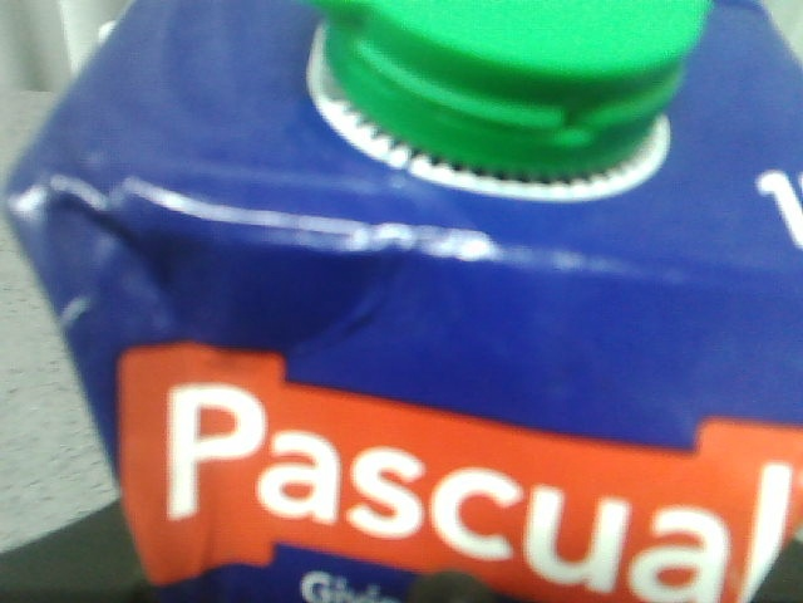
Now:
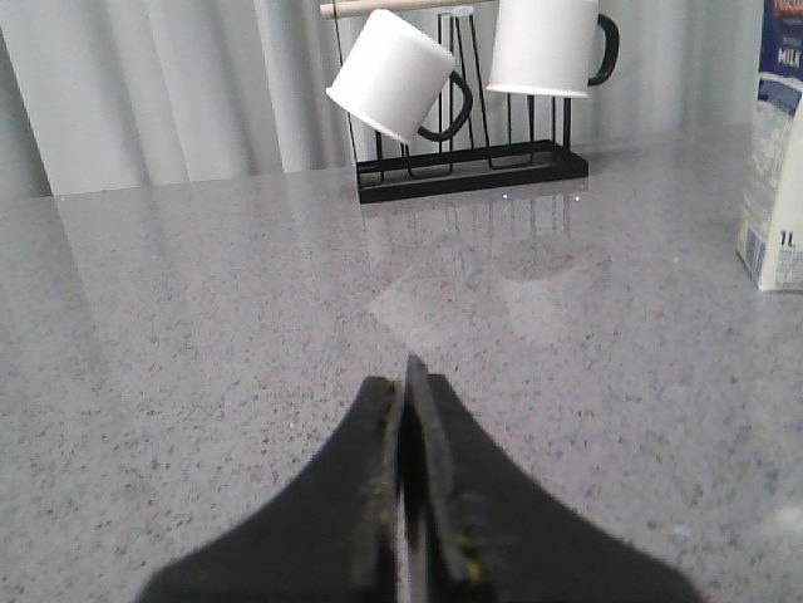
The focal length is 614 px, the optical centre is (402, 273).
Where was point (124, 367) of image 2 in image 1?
out of view
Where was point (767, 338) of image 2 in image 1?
out of view
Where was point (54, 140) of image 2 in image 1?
out of view
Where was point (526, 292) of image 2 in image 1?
out of view
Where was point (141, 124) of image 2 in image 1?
out of view
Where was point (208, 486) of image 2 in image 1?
out of view
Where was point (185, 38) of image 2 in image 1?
out of view
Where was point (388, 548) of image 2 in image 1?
on the gripper
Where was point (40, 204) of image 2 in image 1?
out of view
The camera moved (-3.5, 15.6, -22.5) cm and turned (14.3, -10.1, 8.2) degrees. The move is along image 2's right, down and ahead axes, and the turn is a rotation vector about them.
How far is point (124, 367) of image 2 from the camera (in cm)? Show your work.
Match in image 1: out of view, so can't triangulate
Estimated depth ~ 34.2 cm
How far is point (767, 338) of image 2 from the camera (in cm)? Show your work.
Match in image 1: out of view, so can't triangulate
Estimated depth ~ 30.2 cm
